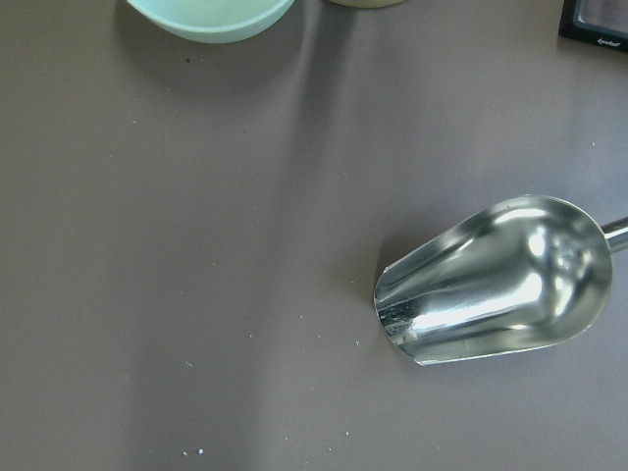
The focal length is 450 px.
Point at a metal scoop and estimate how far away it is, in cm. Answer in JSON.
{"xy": [495, 279], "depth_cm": 30.4}
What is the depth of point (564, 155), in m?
0.33
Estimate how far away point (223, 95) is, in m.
0.33
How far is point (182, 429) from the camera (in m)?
0.32
